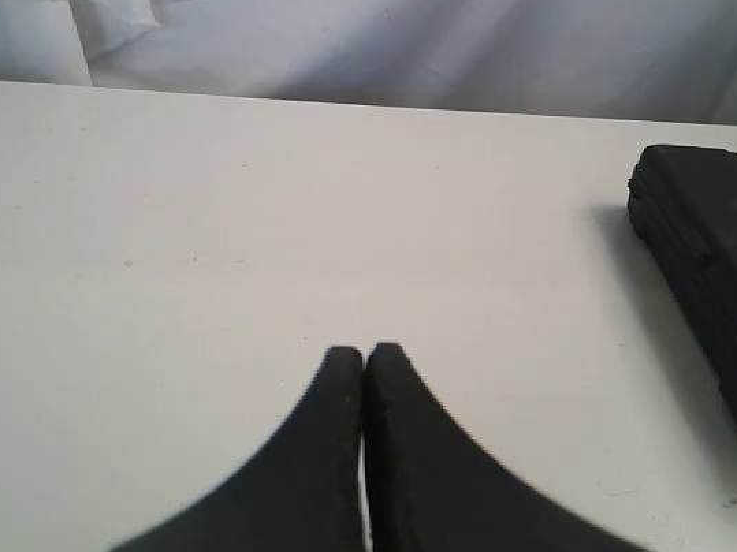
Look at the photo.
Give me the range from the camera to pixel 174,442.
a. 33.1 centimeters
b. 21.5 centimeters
a. 33.1 centimeters
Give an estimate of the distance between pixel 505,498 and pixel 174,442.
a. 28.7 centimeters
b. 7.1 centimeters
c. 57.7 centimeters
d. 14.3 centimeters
a. 28.7 centimeters
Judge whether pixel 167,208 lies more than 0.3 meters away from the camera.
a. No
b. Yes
b. Yes
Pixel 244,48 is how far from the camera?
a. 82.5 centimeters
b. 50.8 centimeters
a. 82.5 centimeters
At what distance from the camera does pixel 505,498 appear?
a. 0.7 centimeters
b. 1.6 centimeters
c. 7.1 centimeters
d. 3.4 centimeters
c. 7.1 centimeters
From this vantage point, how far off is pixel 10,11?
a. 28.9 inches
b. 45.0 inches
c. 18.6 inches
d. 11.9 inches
a. 28.9 inches
